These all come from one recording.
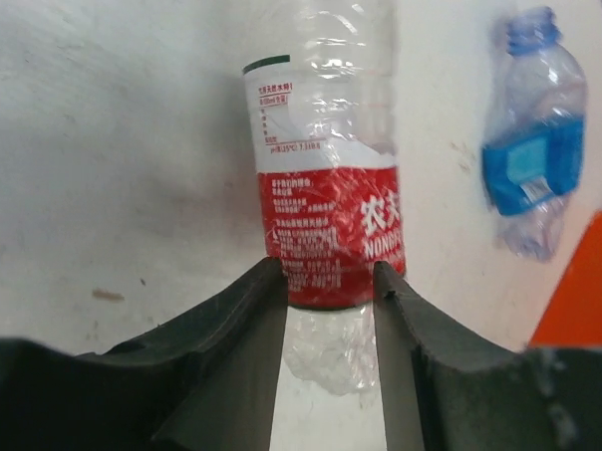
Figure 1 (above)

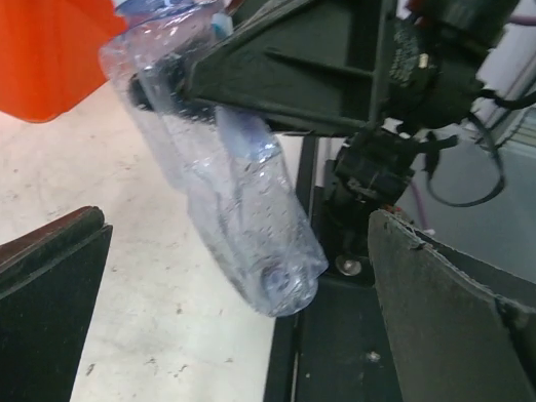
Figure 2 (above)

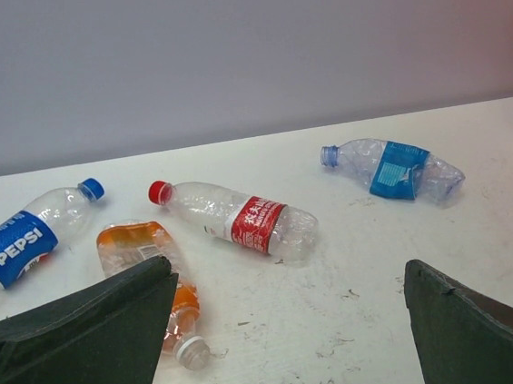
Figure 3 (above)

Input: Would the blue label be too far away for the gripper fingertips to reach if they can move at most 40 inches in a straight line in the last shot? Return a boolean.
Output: false
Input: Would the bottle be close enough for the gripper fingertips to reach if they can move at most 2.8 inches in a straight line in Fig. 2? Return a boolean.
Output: true
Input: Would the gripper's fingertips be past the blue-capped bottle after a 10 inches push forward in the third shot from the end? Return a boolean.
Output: true
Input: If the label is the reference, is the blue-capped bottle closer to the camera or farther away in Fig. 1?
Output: farther
